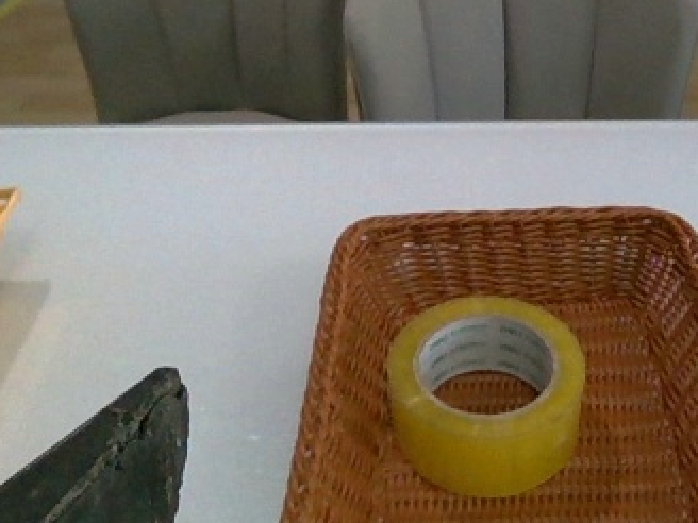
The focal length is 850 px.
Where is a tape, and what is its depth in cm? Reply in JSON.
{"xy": [475, 456], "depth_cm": 44.3}
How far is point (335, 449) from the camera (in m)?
0.44
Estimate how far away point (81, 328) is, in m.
0.61
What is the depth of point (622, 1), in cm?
106.5
